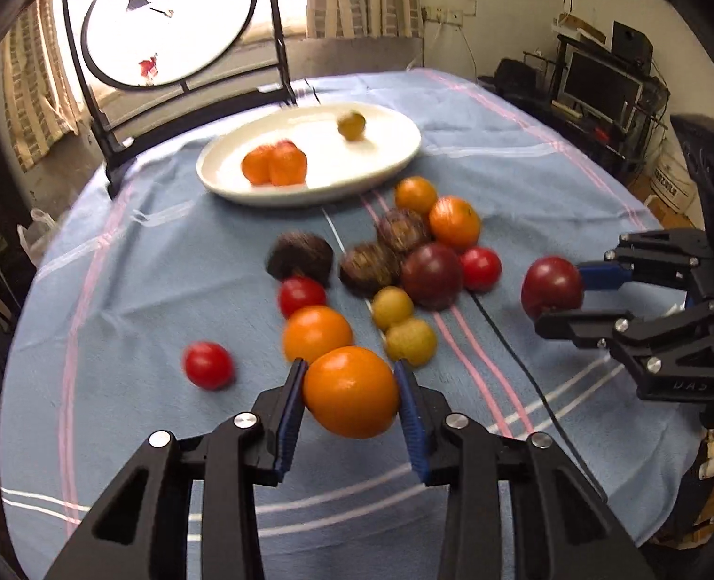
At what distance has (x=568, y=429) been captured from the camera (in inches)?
4.72

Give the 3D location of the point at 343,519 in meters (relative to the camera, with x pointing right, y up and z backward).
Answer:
(-0.006, -0.113, -0.110)

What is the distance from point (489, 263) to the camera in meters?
0.180

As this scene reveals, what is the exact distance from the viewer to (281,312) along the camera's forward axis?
0.173 meters

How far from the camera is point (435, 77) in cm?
57.0

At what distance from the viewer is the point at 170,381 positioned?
15.7 cm

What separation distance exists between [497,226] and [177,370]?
0.271 metres

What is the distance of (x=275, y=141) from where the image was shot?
0.342 m

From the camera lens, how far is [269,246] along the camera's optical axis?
0.749 ft

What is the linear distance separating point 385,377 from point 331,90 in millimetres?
612

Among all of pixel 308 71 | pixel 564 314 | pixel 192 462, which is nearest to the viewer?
pixel 192 462

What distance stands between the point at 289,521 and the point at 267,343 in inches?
4.28

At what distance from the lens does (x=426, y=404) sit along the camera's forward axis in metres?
0.088

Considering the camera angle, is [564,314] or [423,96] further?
[423,96]

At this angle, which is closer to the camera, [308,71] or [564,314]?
[564,314]

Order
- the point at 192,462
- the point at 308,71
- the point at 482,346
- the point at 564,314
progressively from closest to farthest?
the point at 192,462, the point at 564,314, the point at 482,346, the point at 308,71

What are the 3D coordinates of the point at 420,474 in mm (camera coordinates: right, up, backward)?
(18, -51, -67)

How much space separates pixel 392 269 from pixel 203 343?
128 millimetres

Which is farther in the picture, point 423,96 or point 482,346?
point 423,96

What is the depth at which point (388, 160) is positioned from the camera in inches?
11.43

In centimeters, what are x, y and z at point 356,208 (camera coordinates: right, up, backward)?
(-0.1, 7.3, -25.2)

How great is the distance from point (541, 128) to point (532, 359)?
0.450 meters

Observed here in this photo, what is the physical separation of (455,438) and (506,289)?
0.508ft
